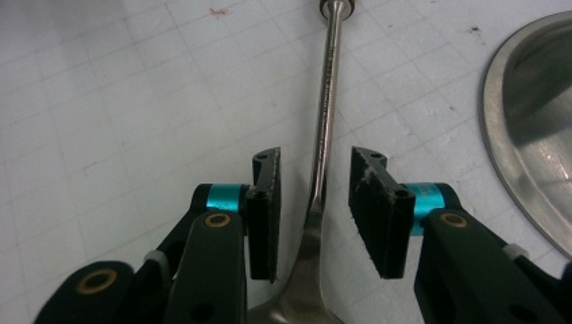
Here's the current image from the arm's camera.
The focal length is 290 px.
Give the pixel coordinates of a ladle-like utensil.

(327, 110)

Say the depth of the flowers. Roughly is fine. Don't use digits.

no flowers in view

